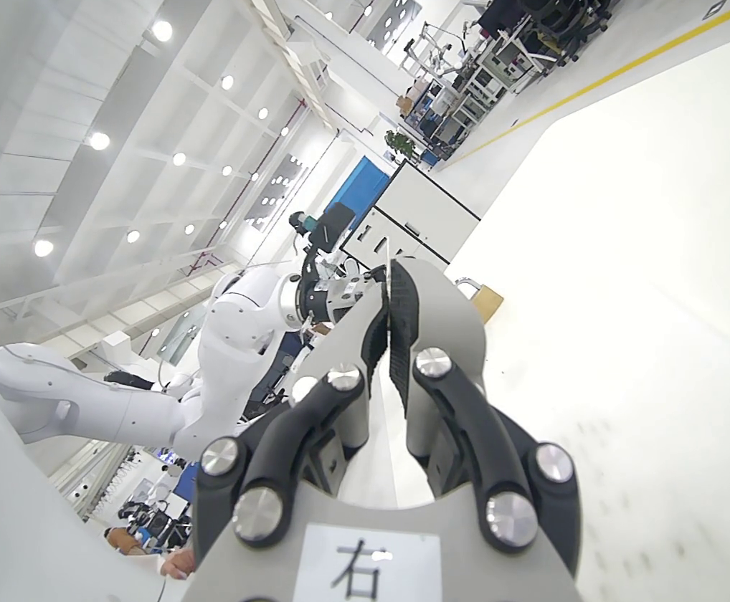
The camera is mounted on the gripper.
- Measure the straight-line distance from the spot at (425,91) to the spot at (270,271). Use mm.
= 6032
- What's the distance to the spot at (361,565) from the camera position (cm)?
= 5.7
